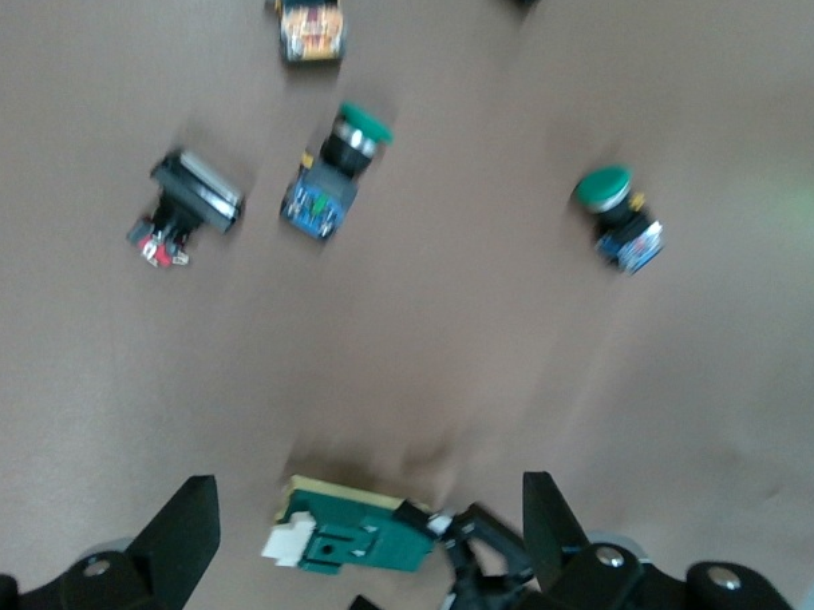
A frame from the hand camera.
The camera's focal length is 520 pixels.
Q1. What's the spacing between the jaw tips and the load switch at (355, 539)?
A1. The load switch at (355, 539) is 9.2 inches away.

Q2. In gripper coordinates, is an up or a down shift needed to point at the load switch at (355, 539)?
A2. Go down.

